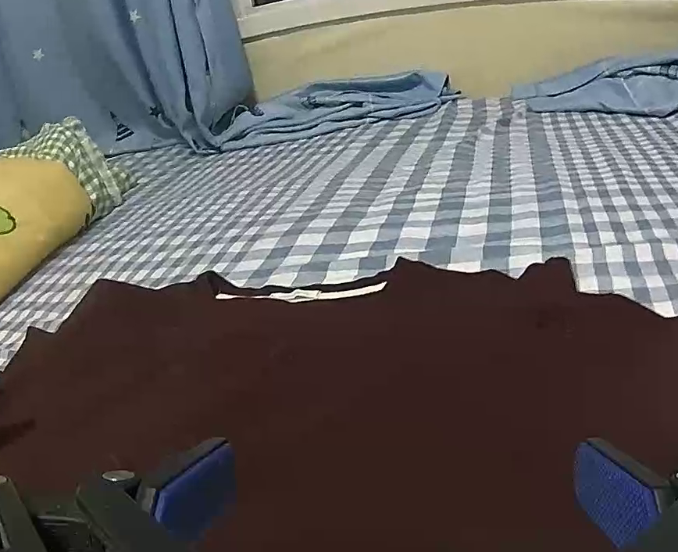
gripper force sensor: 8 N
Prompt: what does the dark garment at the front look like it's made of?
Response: it looks like it's made of soft fabric, maybe cotton.

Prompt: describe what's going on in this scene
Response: a dark brown garment is spread out on a bed with a blue and white checked sheet, with two blue-padded gripper fingers in front of it. there's a yellow pillow and a green checked one on the left, and a blue patterned curtain behind them. more blue fabric lies along the back of the bed.

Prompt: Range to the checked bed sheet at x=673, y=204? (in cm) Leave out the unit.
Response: 59

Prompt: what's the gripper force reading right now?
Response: 8 N

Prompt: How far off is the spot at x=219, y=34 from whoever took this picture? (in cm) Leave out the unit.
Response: 124

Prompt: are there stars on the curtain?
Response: yes, there are

